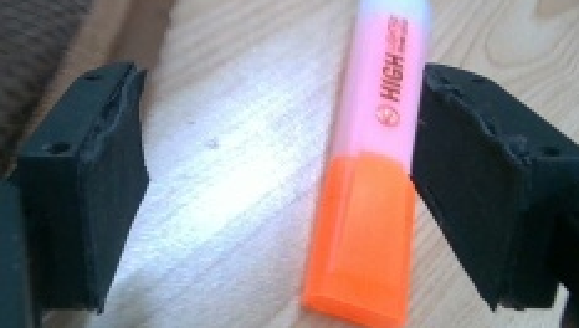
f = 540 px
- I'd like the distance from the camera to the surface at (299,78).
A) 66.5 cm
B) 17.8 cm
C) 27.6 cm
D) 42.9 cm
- B) 17.8 cm
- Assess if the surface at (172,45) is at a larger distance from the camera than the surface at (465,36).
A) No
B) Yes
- A) No
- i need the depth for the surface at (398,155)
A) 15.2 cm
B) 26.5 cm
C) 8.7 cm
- A) 15.2 cm
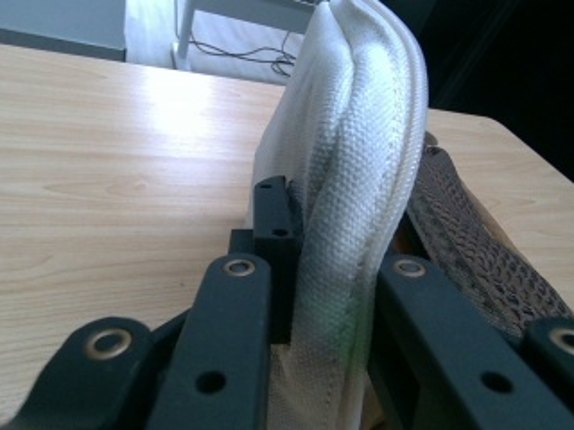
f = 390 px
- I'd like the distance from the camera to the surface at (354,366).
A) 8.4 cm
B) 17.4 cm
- A) 8.4 cm
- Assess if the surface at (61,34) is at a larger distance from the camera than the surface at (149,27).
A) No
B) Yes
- A) No
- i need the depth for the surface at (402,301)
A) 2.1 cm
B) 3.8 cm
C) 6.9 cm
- C) 6.9 cm
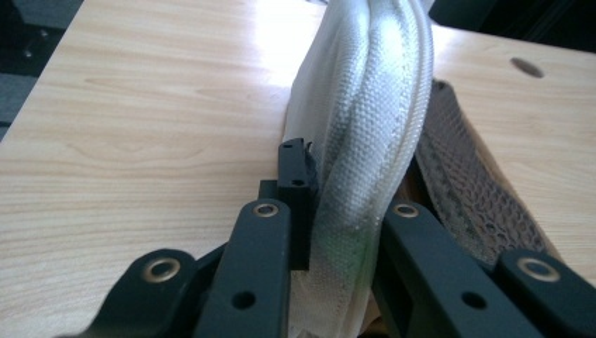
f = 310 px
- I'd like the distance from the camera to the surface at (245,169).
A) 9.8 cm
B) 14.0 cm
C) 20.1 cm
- C) 20.1 cm
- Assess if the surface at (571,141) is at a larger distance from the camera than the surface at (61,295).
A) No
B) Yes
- B) Yes
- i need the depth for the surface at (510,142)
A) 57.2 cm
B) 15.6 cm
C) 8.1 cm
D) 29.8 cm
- D) 29.8 cm
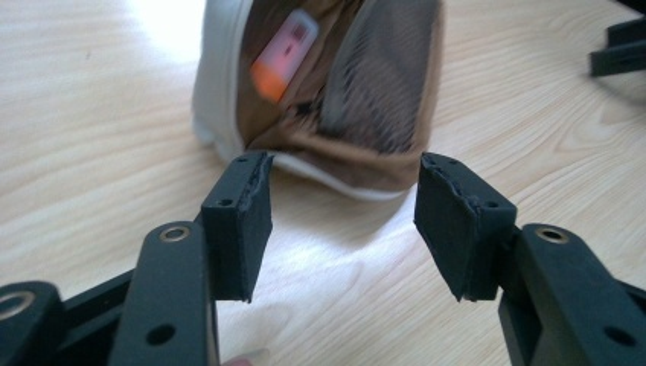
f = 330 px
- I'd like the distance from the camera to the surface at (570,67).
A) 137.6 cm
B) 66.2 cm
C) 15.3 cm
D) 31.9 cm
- D) 31.9 cm
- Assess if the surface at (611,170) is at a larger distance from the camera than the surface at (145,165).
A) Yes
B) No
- A) Yes
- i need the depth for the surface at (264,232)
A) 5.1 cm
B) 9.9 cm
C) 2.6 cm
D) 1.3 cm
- B) 9.9 cm
